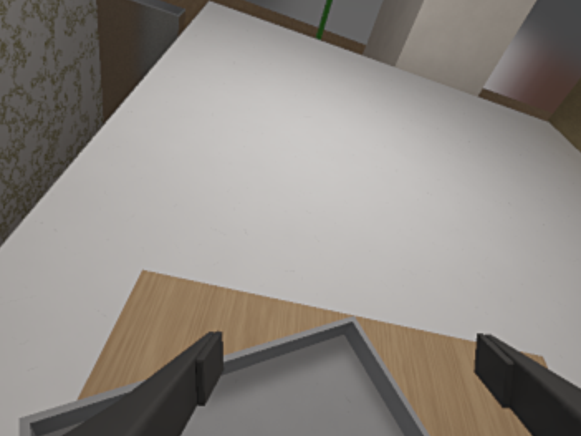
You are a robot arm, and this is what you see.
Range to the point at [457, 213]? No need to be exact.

roughly 58 cm

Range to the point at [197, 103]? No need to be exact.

roughly 60 cm

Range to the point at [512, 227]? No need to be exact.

roughly 59 cm

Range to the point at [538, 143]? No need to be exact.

roughly 98 cm

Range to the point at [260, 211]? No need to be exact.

roughly 45 cm

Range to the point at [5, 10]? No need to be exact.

roughly 73 cm

